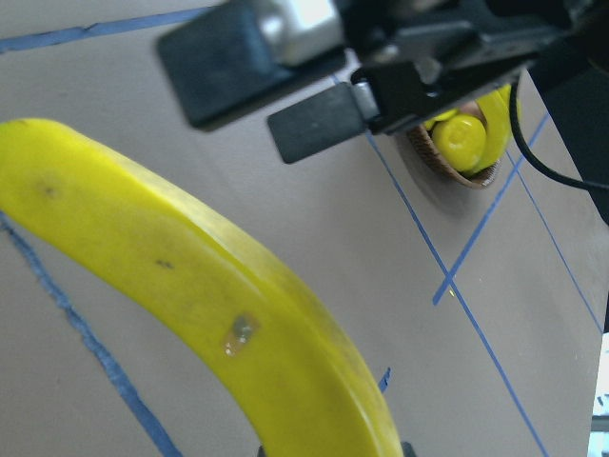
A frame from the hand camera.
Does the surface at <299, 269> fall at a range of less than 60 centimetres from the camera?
yes
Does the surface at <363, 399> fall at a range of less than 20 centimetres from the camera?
yes
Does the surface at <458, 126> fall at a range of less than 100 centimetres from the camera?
yes
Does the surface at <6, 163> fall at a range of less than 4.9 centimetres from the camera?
no
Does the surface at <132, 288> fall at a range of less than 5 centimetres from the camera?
no
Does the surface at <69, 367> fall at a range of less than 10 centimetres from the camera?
no
